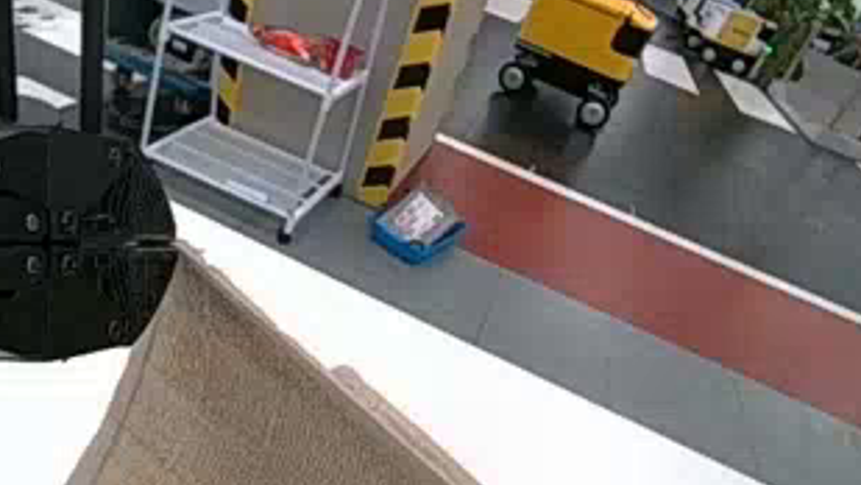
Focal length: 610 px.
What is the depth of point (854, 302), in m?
2.75
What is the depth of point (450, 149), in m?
2.89
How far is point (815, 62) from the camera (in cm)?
818.9
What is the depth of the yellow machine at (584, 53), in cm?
361.8
